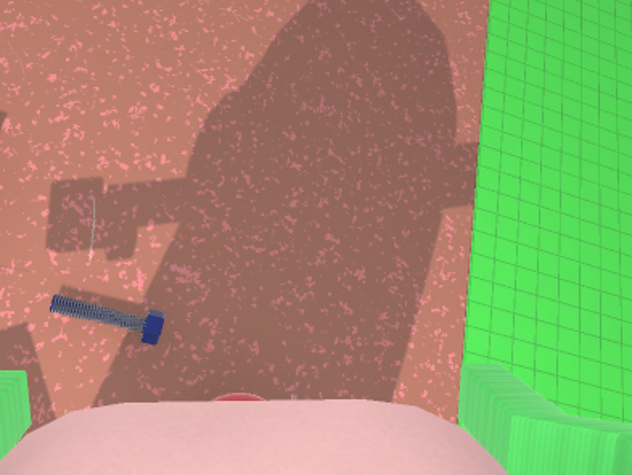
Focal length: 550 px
> Depth reading at the surface at (52, 274)? Answer in a sentence.
I'd say 22.0 centimeters.
> Given the surface at (542, 86) and the bolt at (111, 318), return the one farther from the camera. Tell me briefly.
The surface at (542, 86), I'd say.
> Is it the case that the surface at (605, 287) lies farther from the camera than the surface at (74, 327)?
Yes.
> Estimate the real-world distance between the bolt at (111, 318) and the surface at (605, 287). Tell me briefly.
Close to 134.8 centimeters.
> Estimate how far from the lens the surface at (325, 99) is. Tell me briefly.
About 29.7 centimeters.
